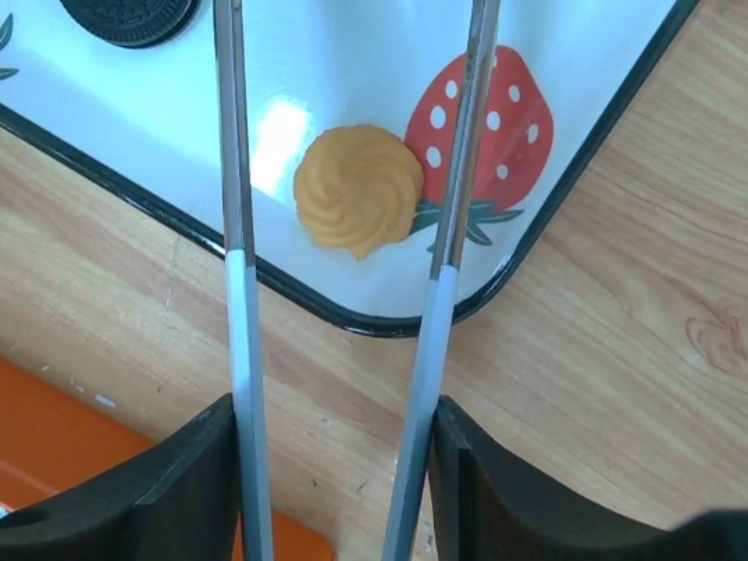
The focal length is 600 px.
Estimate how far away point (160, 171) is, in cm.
19.9
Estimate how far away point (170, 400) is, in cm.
23.0
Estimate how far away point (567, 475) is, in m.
0.22
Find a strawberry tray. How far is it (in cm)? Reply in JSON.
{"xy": [352, 61], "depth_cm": 18.7}
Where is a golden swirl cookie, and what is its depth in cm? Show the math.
Location: (360, 177)
Edges: (337, 246), (377, 128)
Size in pixels = √((377 - 337)² + (246 - 128)²) = 125 px
True size ≈ 3.9 cm
Depth = focal length · true size / size in pixels = 600 · 3.9 / 125 = 18.7 cm
